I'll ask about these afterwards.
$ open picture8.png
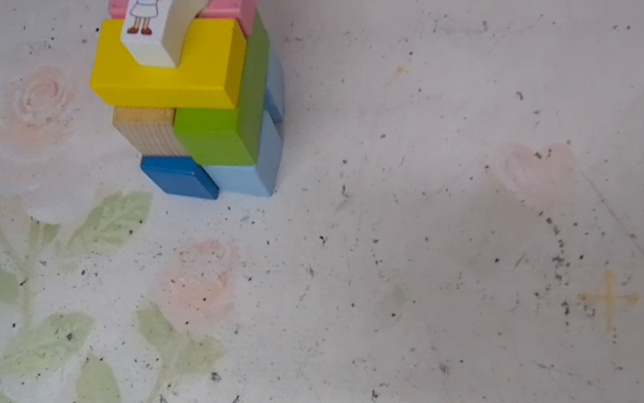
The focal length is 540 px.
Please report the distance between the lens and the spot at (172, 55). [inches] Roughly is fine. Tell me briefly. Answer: The depth is 9 inches.
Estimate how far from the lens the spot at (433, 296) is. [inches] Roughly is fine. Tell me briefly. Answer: It's roughly 10 inches from the lens.
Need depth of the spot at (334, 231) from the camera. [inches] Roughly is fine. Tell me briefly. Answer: 11 inches or so.
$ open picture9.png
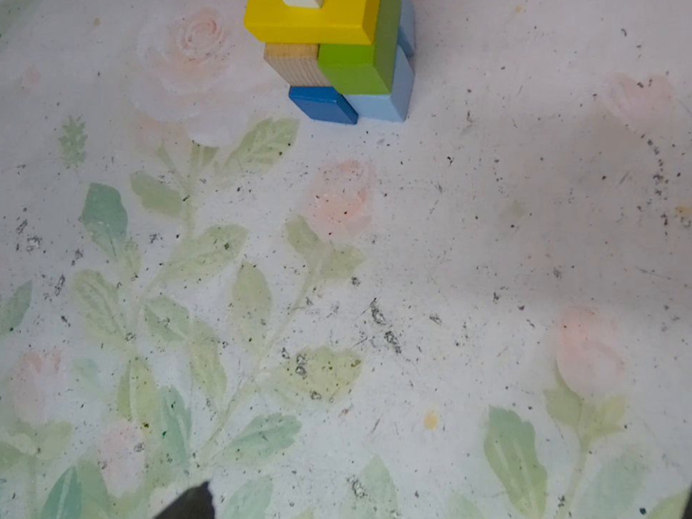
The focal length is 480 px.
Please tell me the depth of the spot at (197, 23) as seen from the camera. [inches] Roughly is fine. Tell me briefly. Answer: 14 inches from the camera.
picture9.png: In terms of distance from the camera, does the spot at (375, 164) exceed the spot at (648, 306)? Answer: yes
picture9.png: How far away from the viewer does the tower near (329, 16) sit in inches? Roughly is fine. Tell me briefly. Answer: It's about 9 inches away.
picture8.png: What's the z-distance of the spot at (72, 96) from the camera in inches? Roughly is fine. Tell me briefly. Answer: About 13 inches.
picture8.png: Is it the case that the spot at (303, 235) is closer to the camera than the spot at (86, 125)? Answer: yes
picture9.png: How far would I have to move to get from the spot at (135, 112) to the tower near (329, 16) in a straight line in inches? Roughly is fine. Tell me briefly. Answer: I'd say 7 inches.
